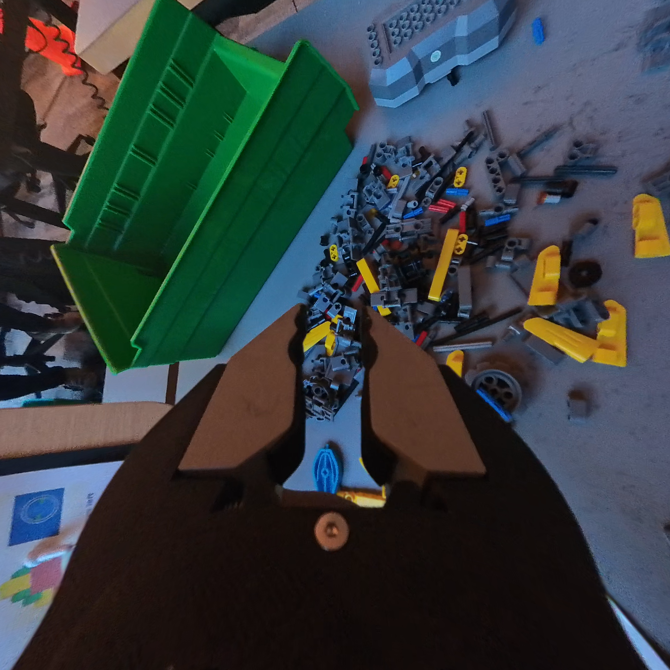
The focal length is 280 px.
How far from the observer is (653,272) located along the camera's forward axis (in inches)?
6.44

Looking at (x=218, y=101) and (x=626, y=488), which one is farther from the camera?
(x=218, y=101)

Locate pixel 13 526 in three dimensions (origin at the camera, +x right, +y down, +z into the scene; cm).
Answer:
(-20.8, 12.3, 18.1)

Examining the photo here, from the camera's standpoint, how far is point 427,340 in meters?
0.214

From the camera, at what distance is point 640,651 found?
15.1 cm

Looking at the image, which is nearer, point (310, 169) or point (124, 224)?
point (310, 169)

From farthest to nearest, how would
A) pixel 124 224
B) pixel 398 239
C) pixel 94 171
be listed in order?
pixel 124 224 → pixel 94 171 → pixel 398 239

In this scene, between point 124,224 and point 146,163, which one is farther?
point 124,224

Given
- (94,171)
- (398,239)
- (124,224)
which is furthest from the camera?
(124,224)

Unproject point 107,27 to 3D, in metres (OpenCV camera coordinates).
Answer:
(-0.280, -0.378, 0.346)

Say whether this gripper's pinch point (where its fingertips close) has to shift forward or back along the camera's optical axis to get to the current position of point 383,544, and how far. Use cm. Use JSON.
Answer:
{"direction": "back", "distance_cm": 10.4}

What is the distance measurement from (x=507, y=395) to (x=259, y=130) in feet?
0.791

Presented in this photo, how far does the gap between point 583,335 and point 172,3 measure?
0.442m

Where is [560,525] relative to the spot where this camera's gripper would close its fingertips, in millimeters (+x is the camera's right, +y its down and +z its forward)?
(44, 52, -98)

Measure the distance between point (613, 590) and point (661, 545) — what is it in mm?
37

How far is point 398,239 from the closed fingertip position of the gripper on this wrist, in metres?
0.116

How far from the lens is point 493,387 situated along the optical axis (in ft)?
0.611

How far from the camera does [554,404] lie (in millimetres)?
180

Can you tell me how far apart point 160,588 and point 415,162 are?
10.84 inches

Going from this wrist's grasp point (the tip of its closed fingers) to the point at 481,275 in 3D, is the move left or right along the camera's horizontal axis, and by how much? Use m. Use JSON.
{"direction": "right", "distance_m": 0.108}

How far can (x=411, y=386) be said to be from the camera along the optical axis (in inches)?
3.35

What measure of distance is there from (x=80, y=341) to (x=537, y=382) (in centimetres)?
247.2

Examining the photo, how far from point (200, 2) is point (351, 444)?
1.620 feet

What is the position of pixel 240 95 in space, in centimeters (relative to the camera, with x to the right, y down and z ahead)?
(-11.2, -28.4, 33.3)

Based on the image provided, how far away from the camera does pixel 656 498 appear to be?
0.155 m

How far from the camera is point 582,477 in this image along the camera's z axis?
6.72 inches

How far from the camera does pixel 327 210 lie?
0.898ft
